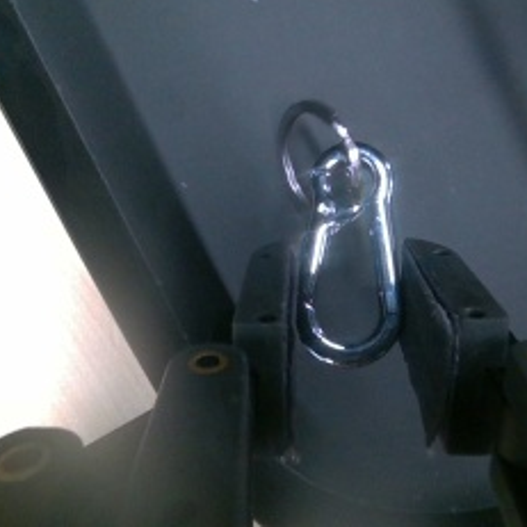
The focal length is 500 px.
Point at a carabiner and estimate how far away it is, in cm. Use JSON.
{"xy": [334, 213], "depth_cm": 10.3}
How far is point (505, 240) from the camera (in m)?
0.139
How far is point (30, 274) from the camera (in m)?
0.137
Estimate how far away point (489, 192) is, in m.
0.136
